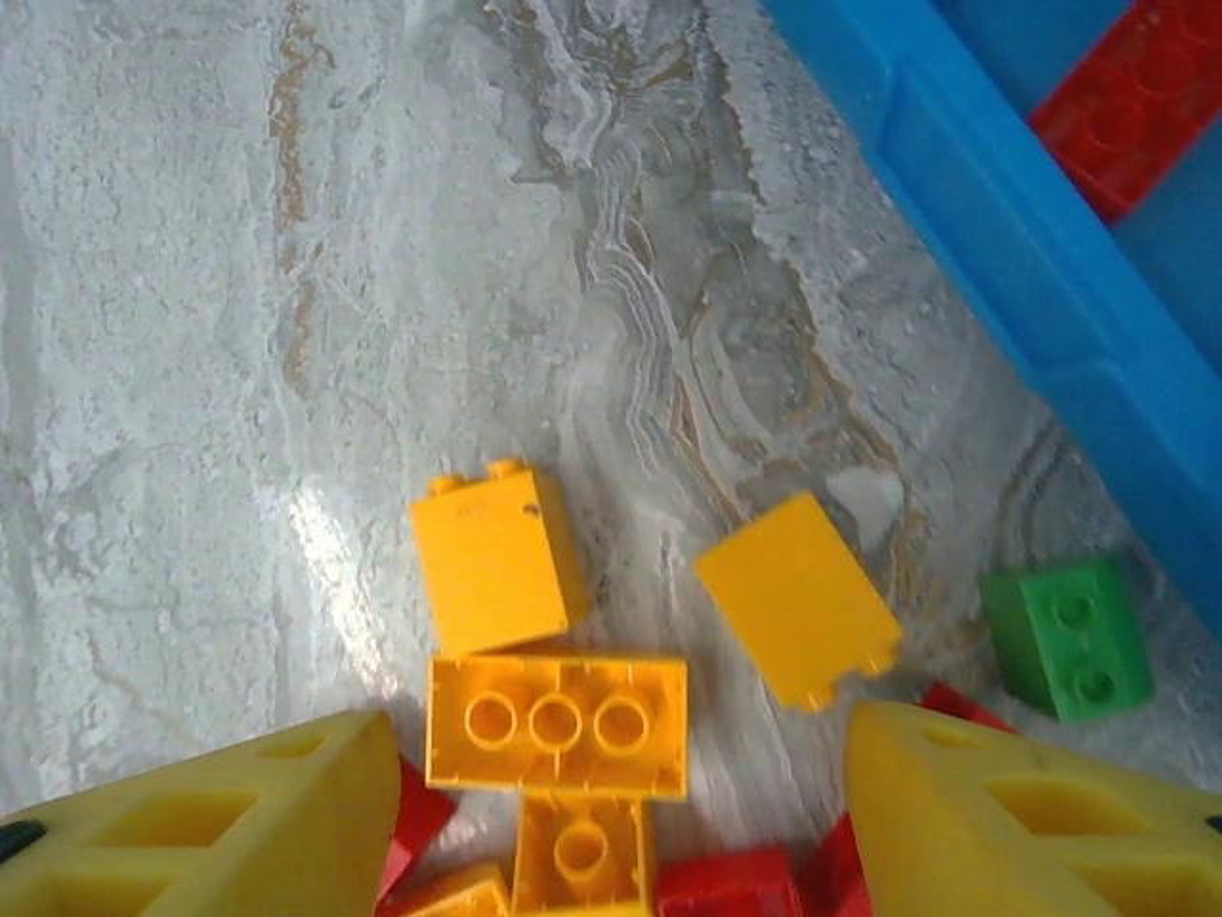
If a robot wrongly reported which side of the yellow lego seen at 808,616 the yellow brick seen at 569,725 is on, what did it report, left or right? Right.
After rotating the photo 90 degrees clockwise, is the yellow lego seen at 808,616 higher or lower than the green brick seen at 1066,635? Higher.
From the camera's viewpoint, would 'go right of the yellow brick seen at 569,725' be a good hint for finding the green brick seen at 1066,635? Yes.
